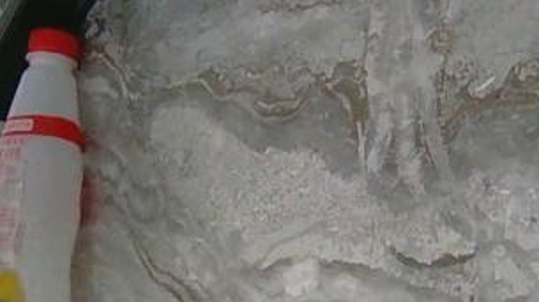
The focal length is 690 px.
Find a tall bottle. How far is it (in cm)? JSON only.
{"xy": [36, 168], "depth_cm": 41.4}
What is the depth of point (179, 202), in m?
0.383
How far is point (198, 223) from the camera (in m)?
0.370
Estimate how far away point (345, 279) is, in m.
0.300
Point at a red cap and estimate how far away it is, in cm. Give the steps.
Position in the image: (46, 39)
Edge pixels: (29, 37), (79, 47)
Size in the image = √((79 - 29)² + (47 - 37)²) = 51 px
True size ≈ 3.1 cm
Distance from the camera = focal length · true size / size in the image = 690 · 3.1 / 51 = 41.9 cm
